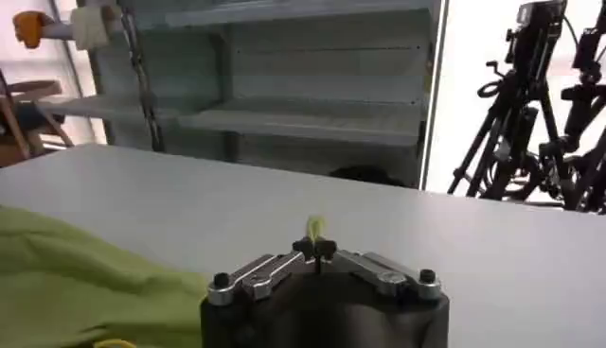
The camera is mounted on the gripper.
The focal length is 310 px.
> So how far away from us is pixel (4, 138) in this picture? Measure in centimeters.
The camera is 204.3cm from pixel (4, 138).
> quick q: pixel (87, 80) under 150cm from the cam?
No
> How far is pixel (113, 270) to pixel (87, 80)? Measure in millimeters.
They're about 2572mm apart.
